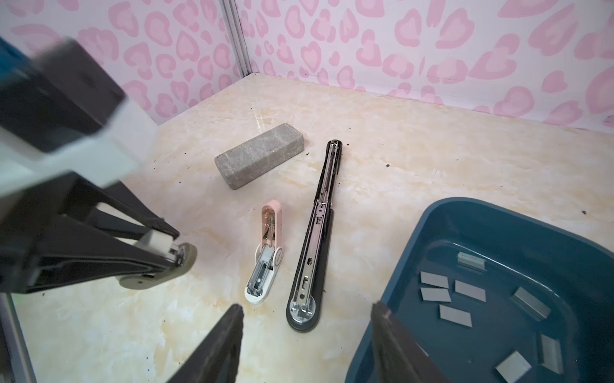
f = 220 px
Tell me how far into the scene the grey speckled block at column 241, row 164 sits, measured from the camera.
Approximately 36.7 cm

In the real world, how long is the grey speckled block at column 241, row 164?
Approximately 15.9 cm

